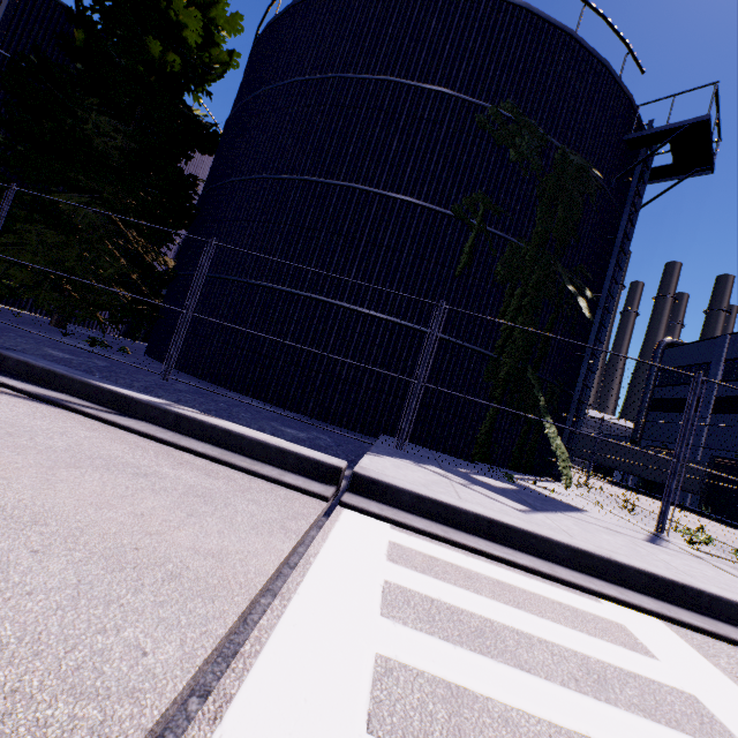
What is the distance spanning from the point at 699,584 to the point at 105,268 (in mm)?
14633

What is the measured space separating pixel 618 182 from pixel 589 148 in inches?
76.9

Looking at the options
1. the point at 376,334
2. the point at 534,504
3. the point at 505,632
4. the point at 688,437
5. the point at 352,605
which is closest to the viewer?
the point at 352,605

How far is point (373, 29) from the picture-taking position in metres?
10.2

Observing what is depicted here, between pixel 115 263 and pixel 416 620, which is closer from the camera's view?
pixel 416 620

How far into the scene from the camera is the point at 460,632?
2.03m

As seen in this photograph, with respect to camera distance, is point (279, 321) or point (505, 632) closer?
point (505, 632)

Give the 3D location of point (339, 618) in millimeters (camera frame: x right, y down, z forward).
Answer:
(-145, 1231, 1819)

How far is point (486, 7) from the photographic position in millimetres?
9875

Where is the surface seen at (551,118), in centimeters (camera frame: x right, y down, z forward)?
(502, -689, 1014)

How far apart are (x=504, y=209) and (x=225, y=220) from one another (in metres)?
8.04

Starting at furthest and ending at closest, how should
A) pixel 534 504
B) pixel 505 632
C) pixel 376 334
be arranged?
pixel 376 334
pixel 534 504
pixel 505 632

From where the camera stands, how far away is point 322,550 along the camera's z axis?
2.49 m

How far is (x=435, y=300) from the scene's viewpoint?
30.8 feet

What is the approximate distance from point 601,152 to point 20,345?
49.6 feet

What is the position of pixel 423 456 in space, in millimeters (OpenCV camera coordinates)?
(1081, 1718, 7281)

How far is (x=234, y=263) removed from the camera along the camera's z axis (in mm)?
10430

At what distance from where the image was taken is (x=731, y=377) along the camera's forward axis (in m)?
30.4

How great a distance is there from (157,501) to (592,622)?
10.5 ft

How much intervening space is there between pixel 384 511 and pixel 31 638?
8.85 feet

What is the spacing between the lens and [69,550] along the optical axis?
1700 millimetres

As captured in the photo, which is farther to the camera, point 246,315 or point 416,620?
point 246,315

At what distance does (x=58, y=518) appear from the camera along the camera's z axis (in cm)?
192
